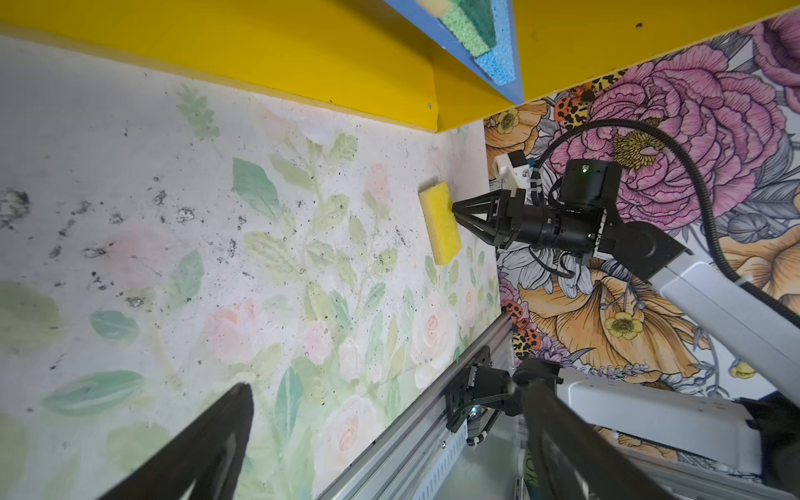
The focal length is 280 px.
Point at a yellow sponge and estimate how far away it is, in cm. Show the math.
Position in the image: (434, 198)
Edge pixels: (432, 186), (450, 262)
Size in pixels = √((450 - 432)² + (262 - 186)²) = 78 px
Real size ≈ 12.5 cm
Distance = focal length × real size / size in pixels = 280 × 12.5 / 78 = 44.9 cm
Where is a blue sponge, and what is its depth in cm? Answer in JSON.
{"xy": [496, 61], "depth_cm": 24.5}
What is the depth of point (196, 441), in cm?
6.7
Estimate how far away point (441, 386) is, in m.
0.445
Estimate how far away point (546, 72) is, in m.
0.382
